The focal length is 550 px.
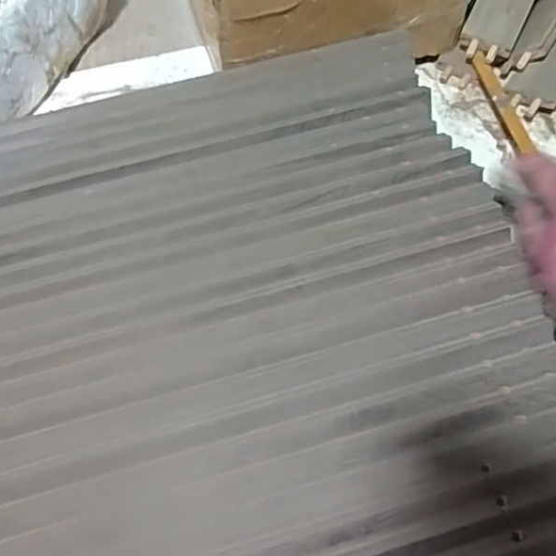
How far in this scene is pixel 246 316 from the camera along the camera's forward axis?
40.2cm

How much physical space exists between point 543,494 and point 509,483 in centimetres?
2.1

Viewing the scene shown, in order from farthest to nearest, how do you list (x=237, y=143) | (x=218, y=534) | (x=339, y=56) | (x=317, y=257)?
1. (x=339, y=56)
2. (x=237, y=143)
3. (x=317, y=257)
4. (x=218, y=534)

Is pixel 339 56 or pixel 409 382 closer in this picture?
pixel 409 382

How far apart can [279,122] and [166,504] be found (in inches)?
12.33

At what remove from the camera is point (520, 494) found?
0.352 meters

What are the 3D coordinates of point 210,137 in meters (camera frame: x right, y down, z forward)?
(-0.058, -0.118, 0.467)

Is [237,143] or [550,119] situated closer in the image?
[237,143]

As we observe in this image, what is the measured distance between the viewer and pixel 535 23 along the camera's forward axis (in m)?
0.580

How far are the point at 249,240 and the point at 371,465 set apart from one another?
0.185 metres

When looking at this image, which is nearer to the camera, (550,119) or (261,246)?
(261,246)

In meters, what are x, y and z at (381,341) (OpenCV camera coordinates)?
(0.073, 0.045, 0.392)

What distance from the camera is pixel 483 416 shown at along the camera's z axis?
37.2cm

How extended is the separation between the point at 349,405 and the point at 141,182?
24.1 centimetres

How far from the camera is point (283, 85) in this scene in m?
0.494

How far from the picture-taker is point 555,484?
1.162 ft

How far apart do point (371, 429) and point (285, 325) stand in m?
0.093

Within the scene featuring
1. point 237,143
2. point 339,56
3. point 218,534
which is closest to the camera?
point 218,534

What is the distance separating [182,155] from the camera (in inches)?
18.12

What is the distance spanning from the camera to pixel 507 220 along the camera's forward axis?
43.7 centimetres

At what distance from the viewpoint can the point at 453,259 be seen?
0.422 m

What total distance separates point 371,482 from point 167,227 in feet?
0.777

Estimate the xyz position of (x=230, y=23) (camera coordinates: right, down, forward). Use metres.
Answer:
(-0.042, -0.223, 0.486)
